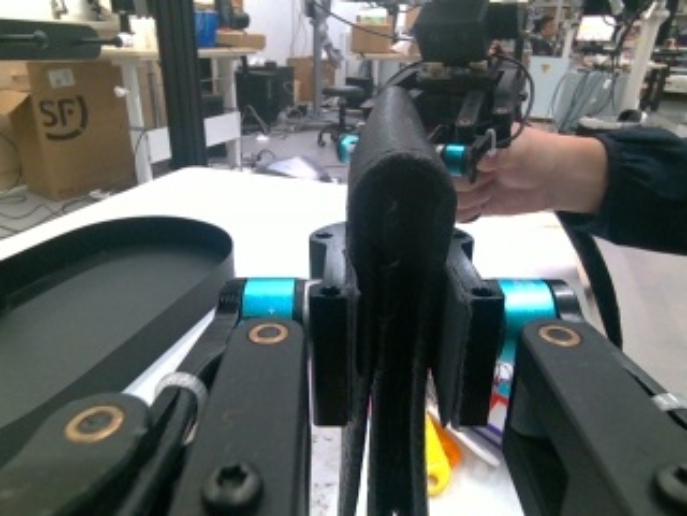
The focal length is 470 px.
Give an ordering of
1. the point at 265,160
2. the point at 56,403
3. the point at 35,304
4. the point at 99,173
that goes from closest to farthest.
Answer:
the point at 56,403 < the point at 35,304 < the point at 99,173 < the point at 265,160

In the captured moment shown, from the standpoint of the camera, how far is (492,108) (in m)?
0.258

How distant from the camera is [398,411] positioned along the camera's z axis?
9.1 cm

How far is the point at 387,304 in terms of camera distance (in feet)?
0.285

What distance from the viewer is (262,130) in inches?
143.47

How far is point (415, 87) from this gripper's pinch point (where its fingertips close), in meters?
0.208

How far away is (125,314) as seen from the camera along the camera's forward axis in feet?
1.124

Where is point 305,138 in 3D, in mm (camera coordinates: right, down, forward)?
(-288, -914, 3578)

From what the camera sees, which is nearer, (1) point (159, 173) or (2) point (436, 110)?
(2) point (436, 110)

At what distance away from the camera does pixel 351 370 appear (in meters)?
0.083

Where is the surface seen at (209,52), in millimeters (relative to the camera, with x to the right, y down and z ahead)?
(-617, -943, 2137)

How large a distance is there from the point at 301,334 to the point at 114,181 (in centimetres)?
274.2

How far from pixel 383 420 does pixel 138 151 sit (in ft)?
7.436

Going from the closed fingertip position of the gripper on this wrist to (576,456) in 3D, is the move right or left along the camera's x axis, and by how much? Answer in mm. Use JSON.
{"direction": "right", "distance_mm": 17}

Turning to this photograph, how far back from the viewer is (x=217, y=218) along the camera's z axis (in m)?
0.528

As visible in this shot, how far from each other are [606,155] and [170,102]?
1.256m

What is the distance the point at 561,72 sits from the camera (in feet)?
13.533

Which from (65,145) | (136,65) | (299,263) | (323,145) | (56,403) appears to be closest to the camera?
(56,403)

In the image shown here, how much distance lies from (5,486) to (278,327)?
38 mm

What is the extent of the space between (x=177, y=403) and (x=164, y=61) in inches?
56.11

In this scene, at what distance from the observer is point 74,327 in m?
0.326

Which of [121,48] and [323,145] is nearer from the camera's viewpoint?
[121,48]

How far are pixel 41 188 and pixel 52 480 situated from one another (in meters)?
2.728

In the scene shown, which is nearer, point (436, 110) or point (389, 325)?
point (389, 325)

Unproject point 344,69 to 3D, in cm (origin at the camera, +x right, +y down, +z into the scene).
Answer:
(1.0, -167.4, 414.4)

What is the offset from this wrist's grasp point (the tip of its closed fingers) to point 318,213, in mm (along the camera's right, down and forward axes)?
(-39, -59, 432)

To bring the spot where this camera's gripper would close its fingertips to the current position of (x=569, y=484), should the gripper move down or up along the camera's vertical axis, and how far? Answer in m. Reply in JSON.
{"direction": "down", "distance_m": 0.020}
